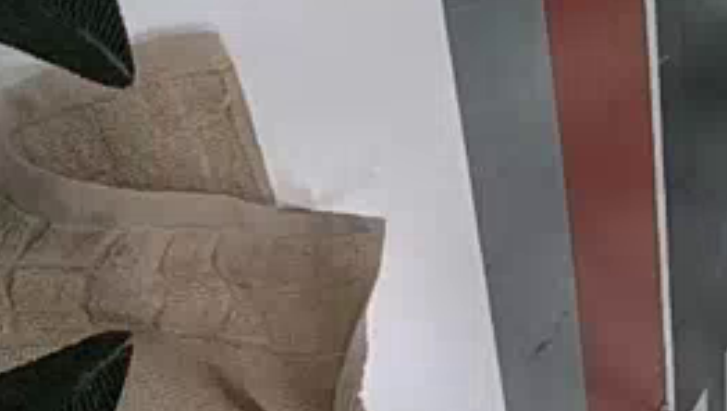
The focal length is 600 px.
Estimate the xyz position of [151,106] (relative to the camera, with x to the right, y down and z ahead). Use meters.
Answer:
(-0.091, -0.042, 0.258)

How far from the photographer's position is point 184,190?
271 mm

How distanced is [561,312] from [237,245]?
216.6cm

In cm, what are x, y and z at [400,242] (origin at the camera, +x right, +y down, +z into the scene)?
(2.3, 2.3, 37.3)

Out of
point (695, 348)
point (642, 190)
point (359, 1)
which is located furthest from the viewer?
point (695, 348)

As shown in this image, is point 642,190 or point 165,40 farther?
point 642,190

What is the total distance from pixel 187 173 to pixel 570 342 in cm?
230.5

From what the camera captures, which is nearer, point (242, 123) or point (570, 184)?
point (242, 123)

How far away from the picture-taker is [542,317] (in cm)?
215.3

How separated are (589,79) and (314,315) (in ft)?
7.248

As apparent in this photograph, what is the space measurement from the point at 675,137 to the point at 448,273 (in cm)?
296.7

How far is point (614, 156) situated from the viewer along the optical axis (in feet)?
8.110

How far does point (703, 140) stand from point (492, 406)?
3357 mm

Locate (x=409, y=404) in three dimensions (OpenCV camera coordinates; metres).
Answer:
(0.030, 0.130, 0.393)

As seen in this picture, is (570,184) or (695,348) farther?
(695,348)

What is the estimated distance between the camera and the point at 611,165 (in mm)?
2465

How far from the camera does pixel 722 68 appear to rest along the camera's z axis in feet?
11.139

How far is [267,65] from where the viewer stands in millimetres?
296

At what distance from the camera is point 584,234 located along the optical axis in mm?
2327

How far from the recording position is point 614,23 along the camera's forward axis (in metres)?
2.363

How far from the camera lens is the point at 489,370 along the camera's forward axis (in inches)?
17.87

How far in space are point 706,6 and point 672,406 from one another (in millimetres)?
2144

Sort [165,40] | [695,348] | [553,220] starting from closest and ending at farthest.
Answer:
[165,40], [553,220], [695,348]
